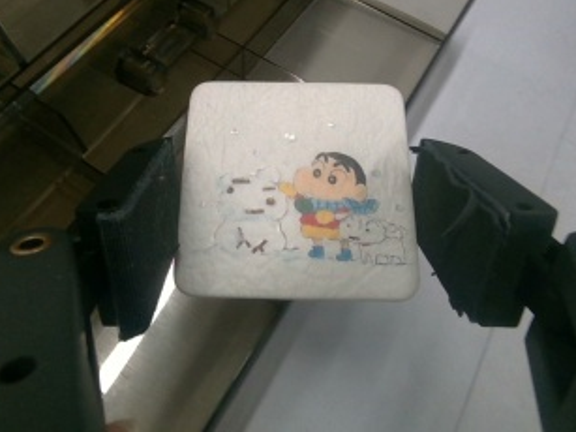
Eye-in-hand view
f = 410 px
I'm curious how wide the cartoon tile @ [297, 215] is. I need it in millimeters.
52 millimeters.
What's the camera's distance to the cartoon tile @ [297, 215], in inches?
4 inches.
